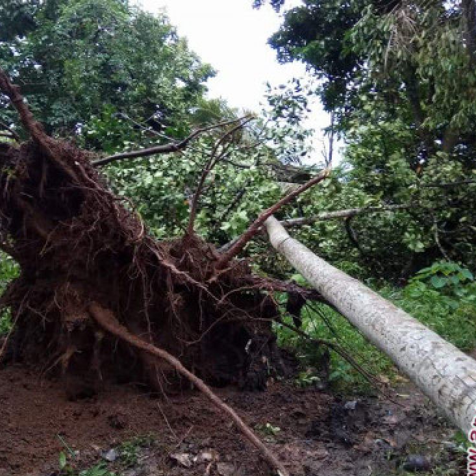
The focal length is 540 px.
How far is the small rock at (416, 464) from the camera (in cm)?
261.1
